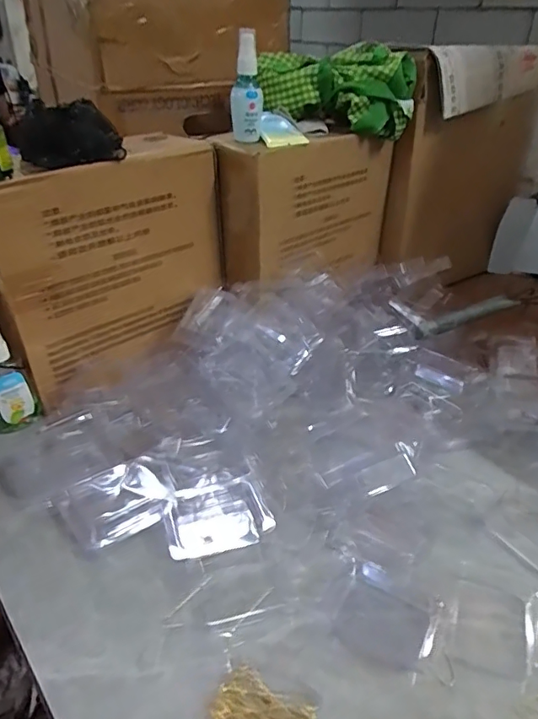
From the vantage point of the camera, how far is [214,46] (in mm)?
803

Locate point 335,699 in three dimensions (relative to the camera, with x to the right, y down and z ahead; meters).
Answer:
(0.047, 0.240, 0.366)

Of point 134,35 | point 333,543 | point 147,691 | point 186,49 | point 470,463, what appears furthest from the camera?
point 186,49

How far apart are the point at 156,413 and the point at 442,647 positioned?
14.97 inches

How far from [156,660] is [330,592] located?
5.74 inches

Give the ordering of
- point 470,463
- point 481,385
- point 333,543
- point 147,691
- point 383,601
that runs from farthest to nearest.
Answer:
point 481,385 > point 470,463 > point 333,543 > point 383,601 > point 147,691

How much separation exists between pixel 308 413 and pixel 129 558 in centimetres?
23.0

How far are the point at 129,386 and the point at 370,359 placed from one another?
0.289m

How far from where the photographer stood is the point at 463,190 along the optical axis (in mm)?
826

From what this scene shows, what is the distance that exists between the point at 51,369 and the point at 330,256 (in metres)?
0.425

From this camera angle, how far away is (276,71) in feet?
2.379

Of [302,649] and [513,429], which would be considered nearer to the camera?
[302,649]

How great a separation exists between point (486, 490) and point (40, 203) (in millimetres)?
535

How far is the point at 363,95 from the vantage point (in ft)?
2.232

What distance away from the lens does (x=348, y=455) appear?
1.792ft

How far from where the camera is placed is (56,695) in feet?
1.222

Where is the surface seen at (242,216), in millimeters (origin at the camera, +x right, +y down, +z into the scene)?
(-34, -185, 660)

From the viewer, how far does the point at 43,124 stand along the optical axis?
0.503 meters

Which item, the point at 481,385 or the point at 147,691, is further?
the point at 481,385

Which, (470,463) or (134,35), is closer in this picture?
(470,463)

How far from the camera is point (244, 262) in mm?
693

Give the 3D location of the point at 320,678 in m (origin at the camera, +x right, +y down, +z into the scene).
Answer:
(0.038, 0.233, 0.377)

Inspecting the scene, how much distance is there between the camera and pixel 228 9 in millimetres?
824
